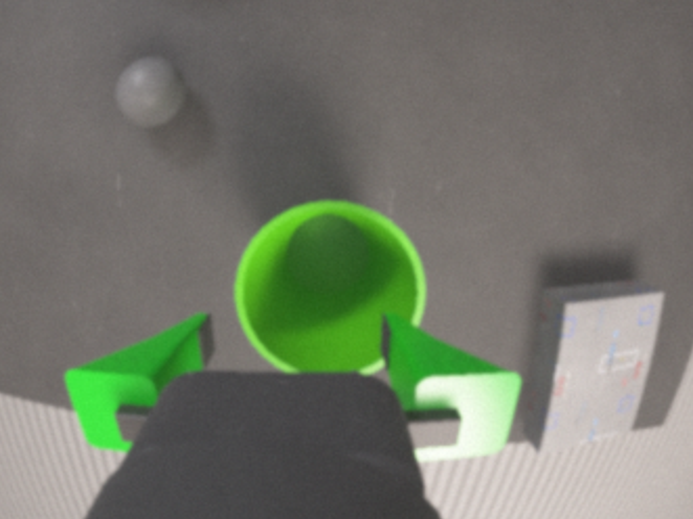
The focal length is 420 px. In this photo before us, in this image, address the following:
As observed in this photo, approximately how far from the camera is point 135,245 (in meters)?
0.258

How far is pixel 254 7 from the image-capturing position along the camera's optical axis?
22.8cm

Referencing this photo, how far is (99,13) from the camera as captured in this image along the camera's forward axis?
21.9 cm

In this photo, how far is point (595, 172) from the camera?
265 mm

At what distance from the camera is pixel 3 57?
216 mm

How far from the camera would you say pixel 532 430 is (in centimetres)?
29.3

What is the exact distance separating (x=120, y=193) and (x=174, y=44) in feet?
0.346

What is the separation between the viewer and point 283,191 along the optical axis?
257 mm

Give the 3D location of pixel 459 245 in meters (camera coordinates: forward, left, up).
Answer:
(0.272, -0.076, 0.009)

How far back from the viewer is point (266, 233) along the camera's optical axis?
17.1 cm

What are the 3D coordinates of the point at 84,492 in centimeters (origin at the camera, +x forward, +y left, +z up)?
(109.1, 91.4, -81.0)
